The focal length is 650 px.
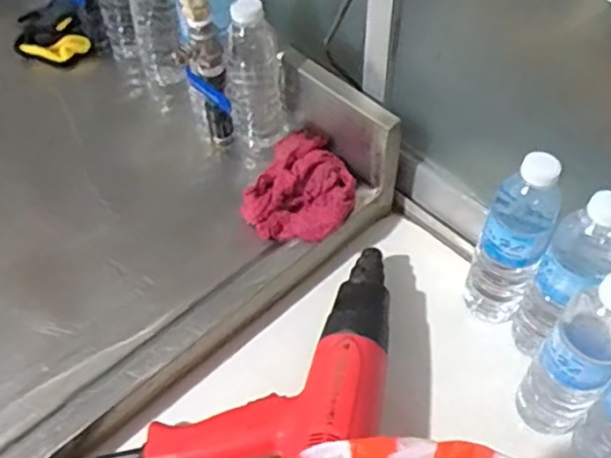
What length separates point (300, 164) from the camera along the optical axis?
0.689m

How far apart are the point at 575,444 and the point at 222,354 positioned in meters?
0.343

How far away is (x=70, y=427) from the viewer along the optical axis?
0.549 metres

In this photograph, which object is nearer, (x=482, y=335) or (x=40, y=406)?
(x=40, y=406)

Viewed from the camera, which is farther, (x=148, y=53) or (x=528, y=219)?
(x=148, y=53)

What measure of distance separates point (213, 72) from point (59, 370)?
0.329 m

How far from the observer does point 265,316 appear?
2.154 feet

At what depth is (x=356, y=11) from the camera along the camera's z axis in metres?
0.658

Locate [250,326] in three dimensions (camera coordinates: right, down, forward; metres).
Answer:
(-0.054, 0.098, 0.651)

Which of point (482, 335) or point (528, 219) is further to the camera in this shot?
point (482, 335)

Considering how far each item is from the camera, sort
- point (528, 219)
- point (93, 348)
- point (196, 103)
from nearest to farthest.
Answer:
1. point (528, 219)
2. point (93, 348)
3. point (196, 103)

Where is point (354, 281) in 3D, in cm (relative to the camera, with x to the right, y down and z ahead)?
(4.9, 5.2, 63.0)

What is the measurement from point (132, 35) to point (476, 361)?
22.53 inches

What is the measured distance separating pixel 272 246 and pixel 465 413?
25.6 centimetres

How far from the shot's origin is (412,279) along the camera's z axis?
2.264 feet

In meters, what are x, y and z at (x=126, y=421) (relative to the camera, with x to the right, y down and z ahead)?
(-0.161, 0.175, 0.598)

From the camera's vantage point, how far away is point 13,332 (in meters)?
0.618

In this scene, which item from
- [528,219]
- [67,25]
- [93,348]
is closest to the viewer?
[528,219]

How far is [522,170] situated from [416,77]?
0.189 meters

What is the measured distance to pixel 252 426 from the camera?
0.547 meters

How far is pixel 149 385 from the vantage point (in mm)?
590

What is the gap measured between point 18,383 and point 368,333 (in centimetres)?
31.1

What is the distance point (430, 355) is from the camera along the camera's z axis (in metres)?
0.630
